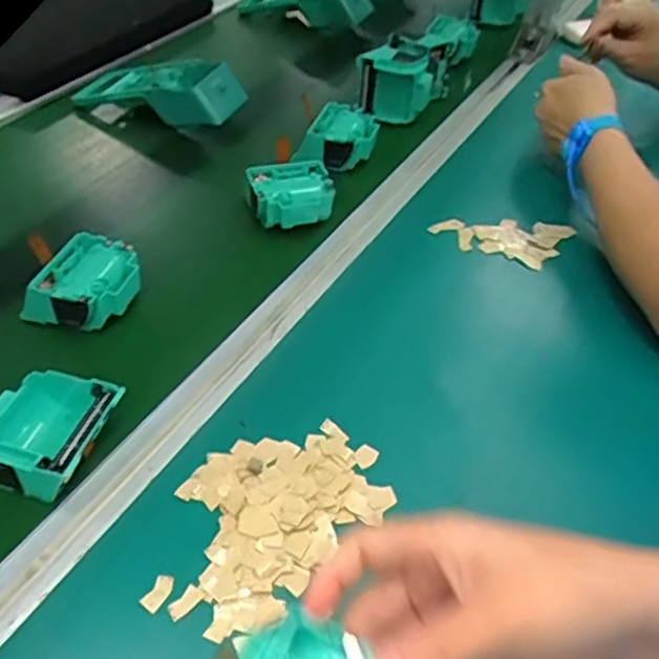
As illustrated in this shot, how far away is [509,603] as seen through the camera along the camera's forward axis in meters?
0.272

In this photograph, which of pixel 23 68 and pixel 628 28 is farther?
pixel 23 68

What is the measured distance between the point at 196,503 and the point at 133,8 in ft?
2.446

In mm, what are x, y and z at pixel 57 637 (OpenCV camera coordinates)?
(-147, 166, 369)

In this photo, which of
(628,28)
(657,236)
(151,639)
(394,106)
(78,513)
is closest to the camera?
(151,639)

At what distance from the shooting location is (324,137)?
705 mm

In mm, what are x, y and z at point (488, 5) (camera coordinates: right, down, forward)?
(222, -453, 958)

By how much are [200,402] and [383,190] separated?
0.309 metres

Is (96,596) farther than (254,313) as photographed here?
No

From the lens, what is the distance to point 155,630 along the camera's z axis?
0.376 meters

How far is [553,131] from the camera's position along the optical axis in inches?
27.04

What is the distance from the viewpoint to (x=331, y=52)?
0.978 meters

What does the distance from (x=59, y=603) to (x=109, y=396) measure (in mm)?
128

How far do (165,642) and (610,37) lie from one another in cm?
70.1

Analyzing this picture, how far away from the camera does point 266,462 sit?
1.491 ft

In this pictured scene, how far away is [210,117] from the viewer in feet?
2.390

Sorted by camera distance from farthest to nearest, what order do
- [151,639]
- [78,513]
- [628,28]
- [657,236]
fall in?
1. [628,28]
2. [657,236]
3. [78,513]
4. [151,639]

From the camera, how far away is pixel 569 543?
0.298m

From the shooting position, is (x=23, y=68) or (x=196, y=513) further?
(x=23, y=68)

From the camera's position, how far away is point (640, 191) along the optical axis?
0.562m

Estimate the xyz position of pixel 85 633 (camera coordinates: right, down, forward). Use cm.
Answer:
(-13.3, 16.5, 37.3)

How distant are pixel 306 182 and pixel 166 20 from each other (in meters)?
0.420

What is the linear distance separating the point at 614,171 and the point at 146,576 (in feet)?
1.582
